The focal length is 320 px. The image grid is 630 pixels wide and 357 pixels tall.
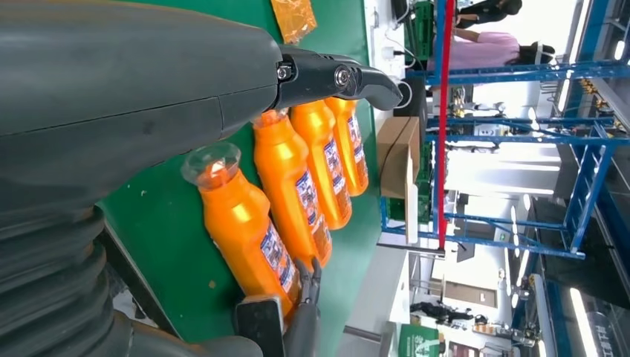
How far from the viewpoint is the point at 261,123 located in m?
0.397

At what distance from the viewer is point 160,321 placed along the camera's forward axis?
325mm

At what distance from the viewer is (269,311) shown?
35.8 centimetres
